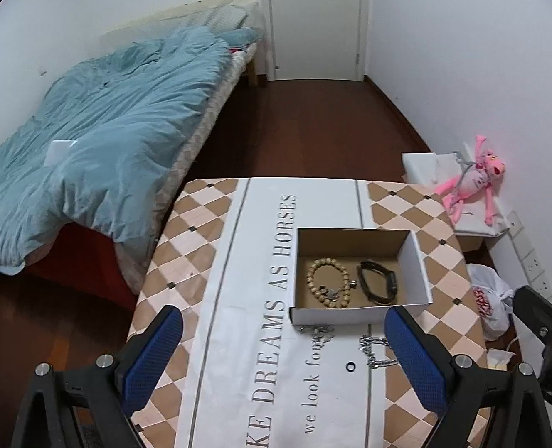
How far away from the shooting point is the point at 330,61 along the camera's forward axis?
2.034m

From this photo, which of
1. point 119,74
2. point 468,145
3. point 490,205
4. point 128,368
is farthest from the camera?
point 119,74

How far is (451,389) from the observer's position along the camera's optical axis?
52mm

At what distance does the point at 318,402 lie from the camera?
0.263 metres

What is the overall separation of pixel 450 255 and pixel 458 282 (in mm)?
56

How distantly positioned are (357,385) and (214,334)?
21.1cm

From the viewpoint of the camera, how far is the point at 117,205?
1.320 ft

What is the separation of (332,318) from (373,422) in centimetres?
15.8

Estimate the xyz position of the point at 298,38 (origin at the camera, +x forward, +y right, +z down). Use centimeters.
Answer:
(185.5, 18.9, -168.2)

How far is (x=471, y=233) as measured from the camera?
2.331ft

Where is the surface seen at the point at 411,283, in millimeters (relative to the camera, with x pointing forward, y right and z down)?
(327, 196, 85)

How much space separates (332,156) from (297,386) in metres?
1.229

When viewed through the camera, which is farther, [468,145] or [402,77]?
[402,77]

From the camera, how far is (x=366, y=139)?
1.439 meters

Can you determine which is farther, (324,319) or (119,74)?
(119,74)

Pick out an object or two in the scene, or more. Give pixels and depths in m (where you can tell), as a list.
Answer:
- wooden bead bracelet [328,282]
- thinner silver chain [317,331]
- white printed runner [264,367]: 0.300 m
- open white cardboard box [415,262]: 0.321 m
- black watch band [378,286]
- blue duvet [92,139]: 0.423 m

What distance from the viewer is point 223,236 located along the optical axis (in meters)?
0.447

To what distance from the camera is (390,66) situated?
5.017 feet
